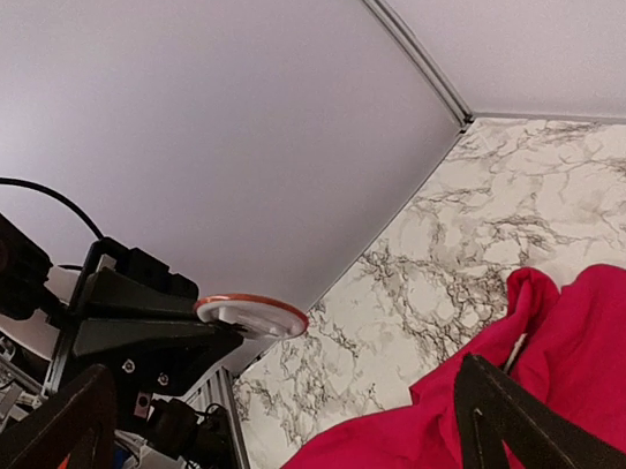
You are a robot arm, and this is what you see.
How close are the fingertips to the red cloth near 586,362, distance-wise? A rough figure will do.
Approximately 32 centimeters.
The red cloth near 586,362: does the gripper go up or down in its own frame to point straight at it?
Down.
